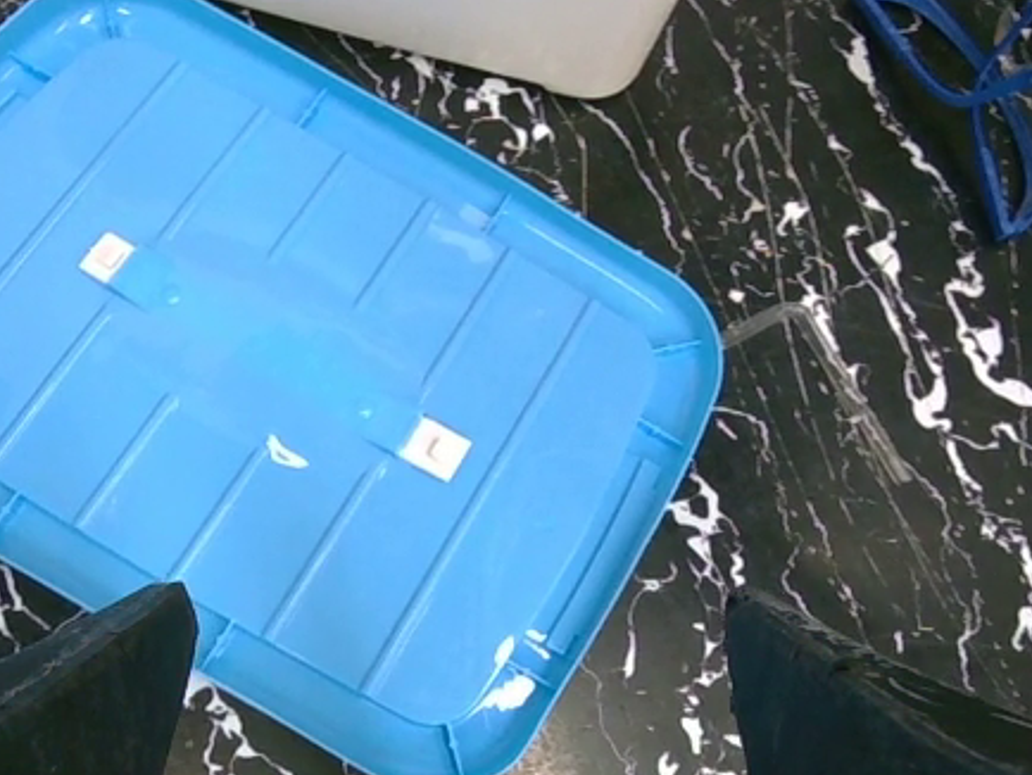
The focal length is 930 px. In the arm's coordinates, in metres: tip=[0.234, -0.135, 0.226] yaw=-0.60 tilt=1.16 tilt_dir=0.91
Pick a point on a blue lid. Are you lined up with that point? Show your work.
Blue lid: pixel (158, 310)
Going straight down, the gripper lands at: (385, 695)
Offset right in the picture ~ -0.096 m
Offset up in the picture ~ 0.149 m
Picture right, in the arm's axes = (cos(yaw), sin(yaw)) = (cos(-0.60), sin(-0.60)) = (0.825, -0.565)
Picture up, in the arm's axes = (-sin(yaw), cos(yaw)) = (0.565, 0.825)
Move = offset right * picture right + offset up * picture up = -0.096 * (0.825, -0.565) + 0.149 * (0.565, 0.825) = (0.005, 0.177) m
Goal = tip + move = (0.234, -0.135) + (0.005, 0.177) = (0.239, 0.042) m
Length of the move = sqrt(0.005**2 + 0.177**2) = 0.177 m
Lined up (within 0.02 m)? 0.177 >= 0.02, so no
